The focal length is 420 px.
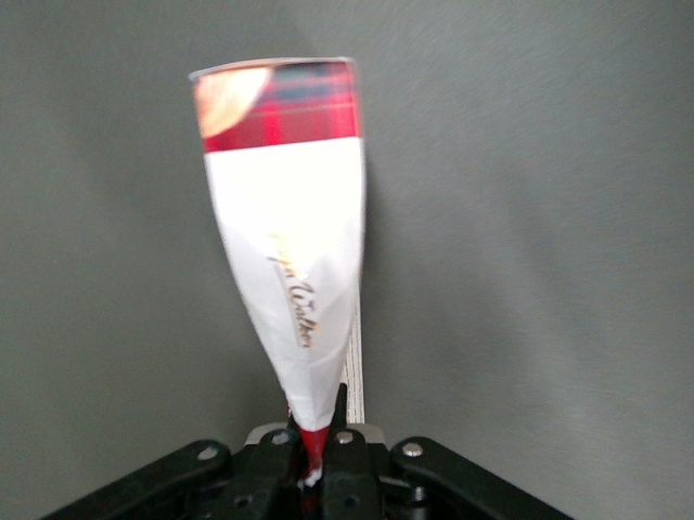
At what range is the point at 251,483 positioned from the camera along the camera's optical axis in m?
0.09

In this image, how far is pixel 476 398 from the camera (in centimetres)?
20.5

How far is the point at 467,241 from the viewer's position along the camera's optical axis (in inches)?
7.56

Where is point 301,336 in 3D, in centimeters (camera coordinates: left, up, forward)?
(1.3, -1.9, 11.4)

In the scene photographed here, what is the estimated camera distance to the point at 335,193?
11.0 cm

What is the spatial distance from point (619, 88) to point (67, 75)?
9.95 inches

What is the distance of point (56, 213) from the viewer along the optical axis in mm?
220

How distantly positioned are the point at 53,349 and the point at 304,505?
189mm

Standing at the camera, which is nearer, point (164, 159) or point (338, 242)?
point (338, 242)

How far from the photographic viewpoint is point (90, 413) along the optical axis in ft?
0.79

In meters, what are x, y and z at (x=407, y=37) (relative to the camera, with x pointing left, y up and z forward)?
(-0.025, 0.098, 0.180)

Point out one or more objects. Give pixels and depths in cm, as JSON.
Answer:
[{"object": "box", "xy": [288, 248], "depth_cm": 10.9}]

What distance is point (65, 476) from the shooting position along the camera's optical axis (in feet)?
0.82

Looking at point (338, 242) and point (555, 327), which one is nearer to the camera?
point (338, 242)

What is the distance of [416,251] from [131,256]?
146 millimetres

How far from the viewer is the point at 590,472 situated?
0.669ft

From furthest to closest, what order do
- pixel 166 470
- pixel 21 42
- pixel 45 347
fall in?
1. pixel 45 347
2. pixel 21 42
3. pixel 166 470

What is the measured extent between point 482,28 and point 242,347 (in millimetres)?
185
